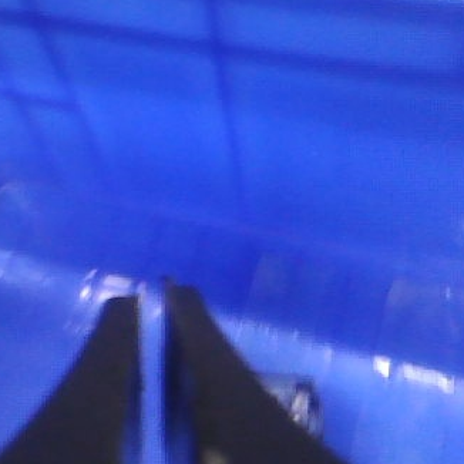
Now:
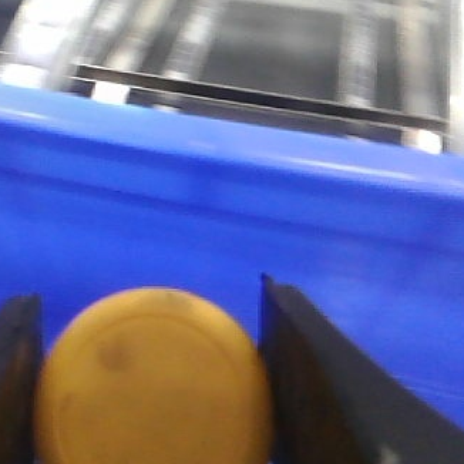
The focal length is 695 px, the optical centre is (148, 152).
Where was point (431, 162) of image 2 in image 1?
out of view
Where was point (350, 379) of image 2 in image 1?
on the gripper
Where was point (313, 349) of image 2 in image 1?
on the gripper
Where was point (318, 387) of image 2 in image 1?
on the gripper
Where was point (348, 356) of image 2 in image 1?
on the gripper
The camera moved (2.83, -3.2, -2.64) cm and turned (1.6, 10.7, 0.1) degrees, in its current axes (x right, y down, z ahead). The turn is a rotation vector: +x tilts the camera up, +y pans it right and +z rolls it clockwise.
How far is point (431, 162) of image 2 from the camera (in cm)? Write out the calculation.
In image 1: out of view, so can't triangulate
Depth by eye ≈ 19.7 cm
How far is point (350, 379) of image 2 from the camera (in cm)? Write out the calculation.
In image 1: it moves with the camera, so can't triangulate
Depth by eye ≈ 8.4 cm
